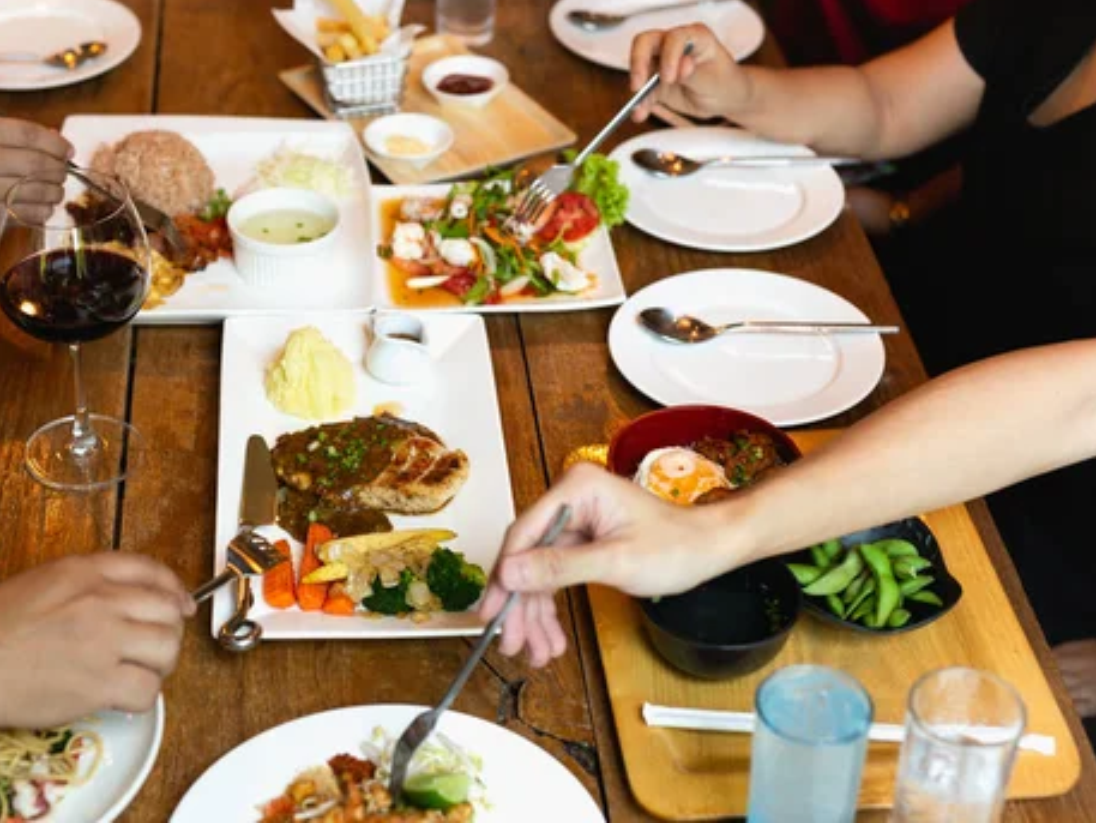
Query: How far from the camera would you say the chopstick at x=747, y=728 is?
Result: 1244 millimetres.
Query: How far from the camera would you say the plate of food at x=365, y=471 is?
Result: 1391 millimetres.
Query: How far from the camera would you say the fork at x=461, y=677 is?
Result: 1208 millimetres.
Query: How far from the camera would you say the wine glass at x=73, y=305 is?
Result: 1345 millimetres.
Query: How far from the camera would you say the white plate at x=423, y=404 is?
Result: 1474 millimetres.
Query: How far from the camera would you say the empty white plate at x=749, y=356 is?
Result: 1537 millimetres.
